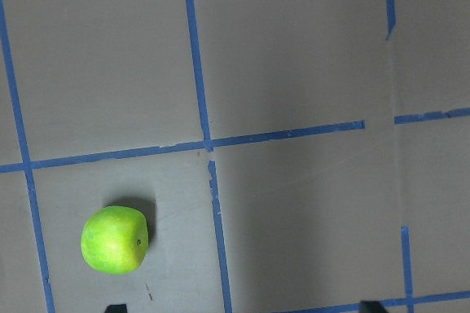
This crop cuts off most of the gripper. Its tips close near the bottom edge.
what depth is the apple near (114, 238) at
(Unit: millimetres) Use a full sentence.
Looking through the camera, the apple near (114, 238) is about 427 millimeters away.

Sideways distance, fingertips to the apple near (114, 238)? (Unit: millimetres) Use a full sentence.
Seen from the wrist camera, the apple near (114, 238) is offset from the fingertips by 124 millimeters left.

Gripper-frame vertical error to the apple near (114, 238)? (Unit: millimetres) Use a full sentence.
In the tool frame, the vertical correction needed to align with the apple near (114, 238) is 44 millimeters down.

